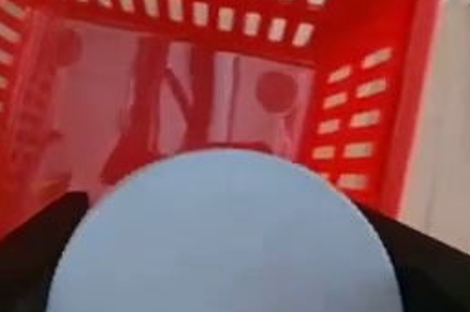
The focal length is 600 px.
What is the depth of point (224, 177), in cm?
7.3
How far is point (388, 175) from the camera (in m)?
0.115
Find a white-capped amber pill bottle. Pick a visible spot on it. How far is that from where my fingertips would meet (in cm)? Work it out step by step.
Where the fingertips would meet: pixel (213, 214), depth ~ 10.9 cm
White-capped amber pill bottle: pixel (223, 287), depth ~ 7.2 cm
Forward = object depth - fingertip depth = 7.2 - 10.9 = -3.7 cm
Right of the fingertips ~ -0.2 cm
Down from the fingertips ~ 0.2 cm
Distance = sqrt(forward**2 + right**2 + down**2) = sqrt((-3.7)**2 + (-0.2)**2 + 0.2**2) = 3.7 cm
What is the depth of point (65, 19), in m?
0.180
